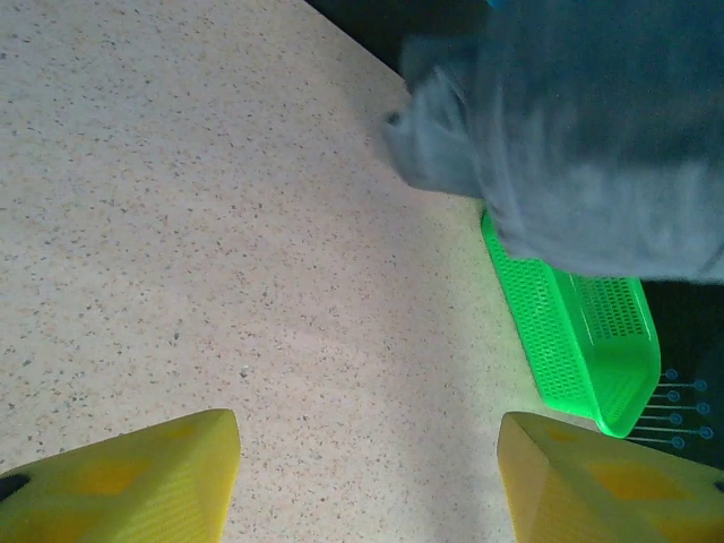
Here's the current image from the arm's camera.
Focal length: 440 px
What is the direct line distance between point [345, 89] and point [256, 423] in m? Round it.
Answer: 0.38
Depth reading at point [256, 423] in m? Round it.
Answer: 0.37
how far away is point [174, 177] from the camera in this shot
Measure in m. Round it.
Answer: 0.37
